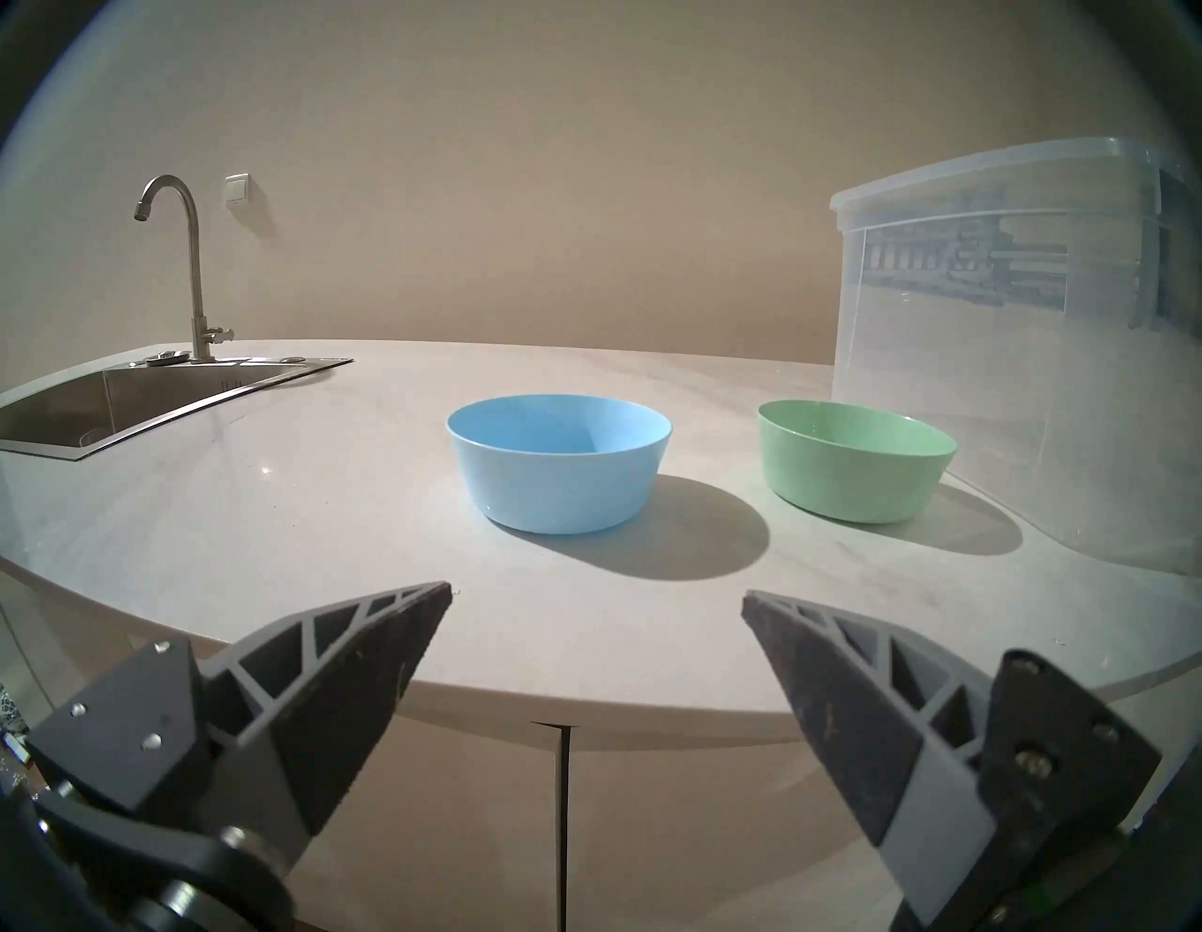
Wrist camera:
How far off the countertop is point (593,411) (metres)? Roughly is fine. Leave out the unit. 0.04
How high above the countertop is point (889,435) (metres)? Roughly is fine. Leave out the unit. 0.03
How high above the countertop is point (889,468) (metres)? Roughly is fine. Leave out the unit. 0.04
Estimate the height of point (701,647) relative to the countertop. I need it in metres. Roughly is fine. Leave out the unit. 0.00
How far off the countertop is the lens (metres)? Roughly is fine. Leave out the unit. 0.11
